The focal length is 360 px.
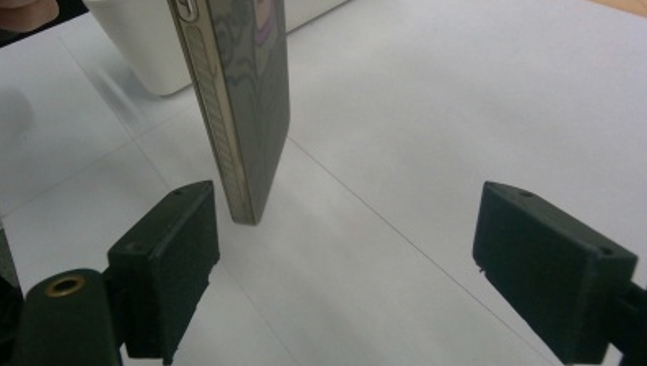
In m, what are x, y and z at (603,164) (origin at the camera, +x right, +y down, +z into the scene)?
(0.179, -0.012, 0.232)

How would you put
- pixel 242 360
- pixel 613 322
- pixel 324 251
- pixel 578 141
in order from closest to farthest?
1. pixel 613 322
2. pixel 242 360
3. pixel 324 251
4. pixel 578 141

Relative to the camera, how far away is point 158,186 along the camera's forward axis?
0.841ft

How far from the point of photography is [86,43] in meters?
0.379

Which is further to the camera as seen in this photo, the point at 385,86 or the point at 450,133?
the point at 385,86

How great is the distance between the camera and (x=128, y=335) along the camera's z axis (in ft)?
0.221

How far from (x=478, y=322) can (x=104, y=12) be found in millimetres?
305

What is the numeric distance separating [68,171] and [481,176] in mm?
306

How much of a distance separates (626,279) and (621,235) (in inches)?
6.95

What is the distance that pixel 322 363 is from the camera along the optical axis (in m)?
0.180

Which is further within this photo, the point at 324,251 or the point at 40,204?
the point at 40,204

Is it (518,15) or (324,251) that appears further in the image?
(518,15)

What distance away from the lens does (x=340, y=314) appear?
0.634 ft

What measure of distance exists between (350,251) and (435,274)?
49mm

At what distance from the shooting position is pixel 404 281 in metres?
0.200

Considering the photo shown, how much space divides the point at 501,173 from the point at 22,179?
356 millimetres

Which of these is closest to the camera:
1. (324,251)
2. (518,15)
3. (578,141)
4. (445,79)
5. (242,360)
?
(242,360)

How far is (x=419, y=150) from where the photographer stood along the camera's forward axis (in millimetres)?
253

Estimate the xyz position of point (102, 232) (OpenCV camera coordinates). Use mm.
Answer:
(-151, 34, 238)

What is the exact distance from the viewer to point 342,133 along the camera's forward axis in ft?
0.882

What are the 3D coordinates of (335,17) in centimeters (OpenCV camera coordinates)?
(1.2, -16.7, 36.0)

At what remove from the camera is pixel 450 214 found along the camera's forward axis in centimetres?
22.1

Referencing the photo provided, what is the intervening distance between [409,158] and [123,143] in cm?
22.6
